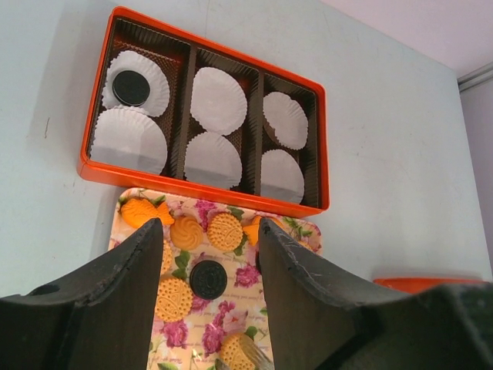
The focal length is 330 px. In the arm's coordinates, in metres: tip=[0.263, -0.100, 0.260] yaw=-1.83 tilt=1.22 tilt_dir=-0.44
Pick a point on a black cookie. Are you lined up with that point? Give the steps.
Black cookie: pixel (208, 277)
Spot straight below the gripper: (114, 262)
Offset right in the picture ≈ 0.109 m
Offset up in the picture ≈ -0.016 m
Picture right, in the arm's axes = (cos(yaw), sin(yaw)) = (cos(-1.83), sin(-1.83)) = (-0.256, -0.967)
Picture up, in the arm's axes = (-sin(yaw), cos(yaw)) = (0.967, -0.256)
Move = offset right × picture right + offset up × picture up = 0.109 × (-0.256, -0.967) + (-0.016) × (0.967, -0.256) = (-0.043, -0.101) m
Goal = tip + move = (0.263, -0.100) + (-0.043, -0.101) = (0.220, -0.201) m
Distance to move = √((-0.043)² + (-0.101)²) = 0.110 m
Lined up (within 0.02 m)? 0.110 ≥ 0.02, so no
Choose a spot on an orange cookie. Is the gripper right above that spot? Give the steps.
Orange cookie: pixel (186, 227)
Spot straight below the gripper: (114, 262)
Offset right in the picture ≈ 0.079 m
Offset up in the picture ≈ 0.042 m
Picture right, in the arm's axes = (cos(yaw), sin(yaw)) = (cos(-1.83), sin(-1.83)) = (-0.256, -0.967)
Picture up, in the arm's axes = (-sin(yaw), cos(yaw)) = (0.967, -0.256)
Move = offset right × picture right + offset up × picture up = 0.079 × (-0.256, -0.967) + 0.042 × (0.967, -0.256) = (0.020, -0.087) m
Goal = tip + move = (0.263, -0.100) + (0.020, -0.087) = (0.283, -0.187) m
Distance to move = √(0.020² + (-0.087)²) = 0.089 m
Lined up (within 0.02 m)? 0.089 ≥ 0.02, so no
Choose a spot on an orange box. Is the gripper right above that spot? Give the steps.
Orange box: pixel (208, 54)
Spot straight below the gripper: (114, 262)
Offset right in the picture ≈ 0.093 m
Offset up in the picture ≈ 0.272 m
Picture right, in the arm's axes = (cos(yaw), sin(yaw)) = (cos(-1.83), sin(-1.83)) = (-0.256, -0.967)
Picture up, in the arm's axes = (-sin(yaw), cos(yaw)) = (0.967, -0.256)
Move = offset right × picture right + offset up × picture up = 0.093 × (-0.256, -0.967) + 0.272 × (0.967, -0.256) = (0.239, -0.160) m
Goal = tip + move = (0.263, -0.100) + (0.239, -0.160) = (0.502, -0.260) m
Distance to move = √(0.239² + (-0.160)²) = 0.288 m
Lined up (within 0.02 m)? 0.288 ≥ 0.02, so no
